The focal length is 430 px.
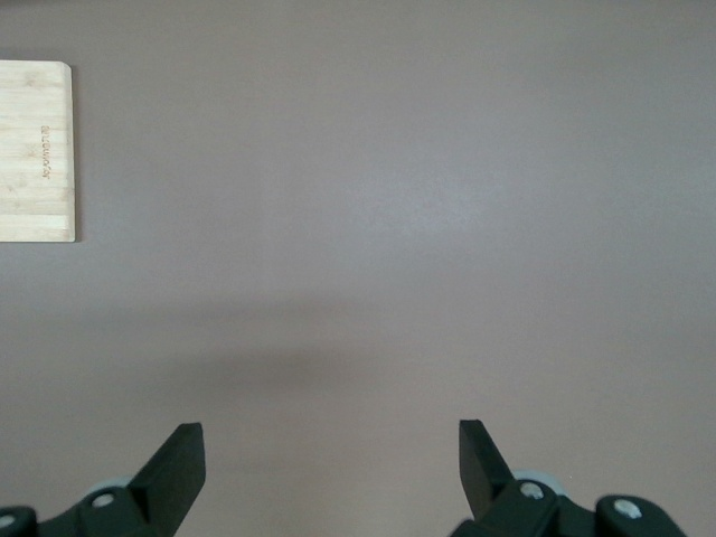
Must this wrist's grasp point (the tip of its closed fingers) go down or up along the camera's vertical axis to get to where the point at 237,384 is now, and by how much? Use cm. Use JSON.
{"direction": "down", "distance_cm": 10.2}

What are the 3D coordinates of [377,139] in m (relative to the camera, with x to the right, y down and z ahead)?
(0.023, -0.181, 0.597)

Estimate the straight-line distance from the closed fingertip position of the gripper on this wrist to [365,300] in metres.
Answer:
0.446

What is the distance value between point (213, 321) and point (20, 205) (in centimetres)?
30.0

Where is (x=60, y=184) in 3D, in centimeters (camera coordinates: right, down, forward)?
(-40.5, -11.7, 57.9)

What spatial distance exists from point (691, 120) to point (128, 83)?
78.4cm

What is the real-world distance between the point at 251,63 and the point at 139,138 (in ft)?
0.610

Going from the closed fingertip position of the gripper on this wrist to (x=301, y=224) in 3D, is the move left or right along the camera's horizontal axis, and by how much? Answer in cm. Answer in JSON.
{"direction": "left", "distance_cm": 7.2}

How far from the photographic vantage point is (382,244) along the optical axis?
605mm

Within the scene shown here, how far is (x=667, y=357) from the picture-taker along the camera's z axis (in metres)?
0.616

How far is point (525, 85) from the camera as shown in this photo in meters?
0.595

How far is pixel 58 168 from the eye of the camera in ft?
1.896

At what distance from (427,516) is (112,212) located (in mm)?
625

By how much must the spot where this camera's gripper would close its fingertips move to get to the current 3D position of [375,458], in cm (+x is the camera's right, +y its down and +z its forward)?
(3.2, 21.1, 45.7)

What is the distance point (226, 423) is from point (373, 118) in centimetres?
47.7

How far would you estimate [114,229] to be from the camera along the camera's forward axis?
60.0 cm

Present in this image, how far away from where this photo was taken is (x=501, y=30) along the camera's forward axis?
1.938 ft

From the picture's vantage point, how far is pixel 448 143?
598 mm

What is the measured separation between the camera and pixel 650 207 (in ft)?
1.985

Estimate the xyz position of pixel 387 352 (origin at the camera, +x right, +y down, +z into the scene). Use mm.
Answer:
(38, 117, 613)

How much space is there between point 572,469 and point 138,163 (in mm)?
755

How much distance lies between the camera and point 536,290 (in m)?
0.610
